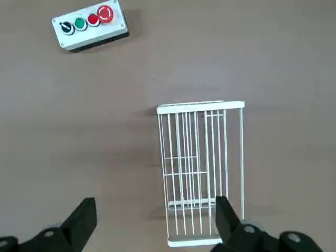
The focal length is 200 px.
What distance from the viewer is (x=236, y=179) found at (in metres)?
0.615

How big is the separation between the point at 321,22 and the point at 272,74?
0.601ft

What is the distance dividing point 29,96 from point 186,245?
0.580 meters

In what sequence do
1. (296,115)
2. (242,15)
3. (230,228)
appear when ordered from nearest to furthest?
(230,228), (242,15), (296,115)

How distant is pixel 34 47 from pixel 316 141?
2.805ft

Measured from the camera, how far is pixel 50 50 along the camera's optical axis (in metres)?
0.563

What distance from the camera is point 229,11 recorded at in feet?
1.798

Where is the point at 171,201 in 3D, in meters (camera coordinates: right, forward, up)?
(0.008, 0.621, -0.228)

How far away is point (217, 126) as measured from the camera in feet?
1.869

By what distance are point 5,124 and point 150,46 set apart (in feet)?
1.578

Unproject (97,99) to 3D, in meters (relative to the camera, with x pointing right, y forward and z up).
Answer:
(-0.204, 0.582, 0.080)

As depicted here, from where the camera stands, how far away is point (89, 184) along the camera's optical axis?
61.8 cm

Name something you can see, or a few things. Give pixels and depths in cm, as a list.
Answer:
- rack [200,107]: 41.3 cm

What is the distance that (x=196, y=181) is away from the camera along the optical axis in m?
0.615

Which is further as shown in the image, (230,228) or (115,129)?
(115,129)

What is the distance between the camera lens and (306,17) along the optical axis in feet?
1.803

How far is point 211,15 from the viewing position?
549mm

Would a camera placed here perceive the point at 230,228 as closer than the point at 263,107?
Yes
